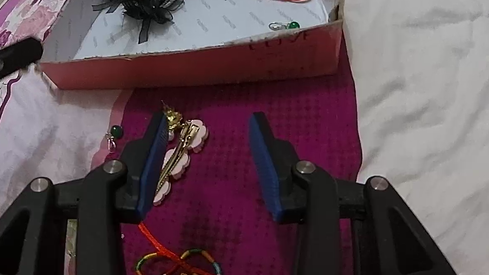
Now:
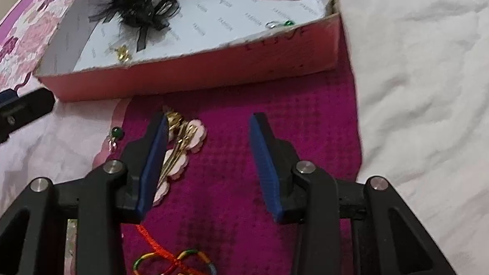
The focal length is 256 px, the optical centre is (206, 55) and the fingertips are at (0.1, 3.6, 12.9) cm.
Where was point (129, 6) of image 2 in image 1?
out of view
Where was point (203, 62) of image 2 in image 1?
[206, 58]
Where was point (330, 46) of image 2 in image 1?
[331, 50]
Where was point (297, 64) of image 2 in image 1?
[299, 66]
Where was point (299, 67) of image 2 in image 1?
[301, 69]
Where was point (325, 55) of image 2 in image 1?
[327, 59]
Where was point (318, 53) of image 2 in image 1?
[320, 57]
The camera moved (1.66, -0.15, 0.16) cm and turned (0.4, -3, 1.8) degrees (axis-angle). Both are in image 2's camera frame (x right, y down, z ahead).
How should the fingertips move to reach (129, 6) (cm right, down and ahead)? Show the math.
Same point in image 1: out of view, so can't triangulate
Depth by eye ≈ 24.8 cm
Right of the camera ≈ -7.8 cm
Down from the camera ≈ -5.0 cm
From the fingertips = (right, down, depth) - fingertips = (-7.8, -5.0, 24.8) - (0.1, 3.6, 12.9) = (-7.9, -8.6, 11.9) cm
Is that point where the fingertips would close? no
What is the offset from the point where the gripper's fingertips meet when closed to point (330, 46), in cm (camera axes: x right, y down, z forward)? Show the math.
Same point in image 1: (331, 50)
Lens distortion: too large to triangulate
Depth by eye ≈ 15.1 cm
Right of the camera ≈ 8.0 cm
Down from the camera ≈ -0.6 cm
From the fingertips = (right, down, depth) - fingertips = (8.0, -0.6, 15.1) - (0.1, 3.6, 12.9) = (7.9, -4.2, 2.2) cm
Is that point where the fingertips would close? no
